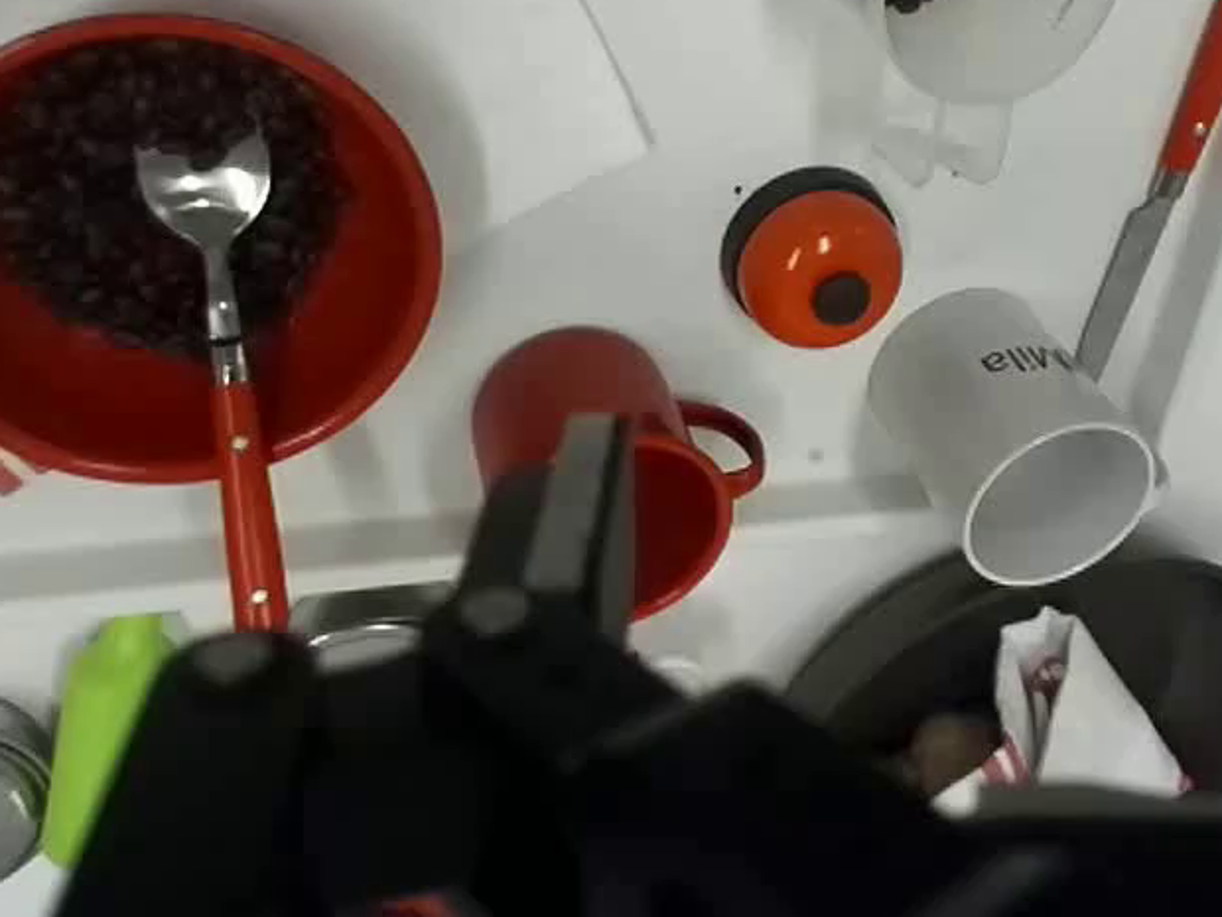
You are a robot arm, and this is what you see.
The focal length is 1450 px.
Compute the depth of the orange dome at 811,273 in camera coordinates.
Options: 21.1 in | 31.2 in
21.1 in
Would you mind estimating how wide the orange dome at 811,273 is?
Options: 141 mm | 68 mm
68 mm
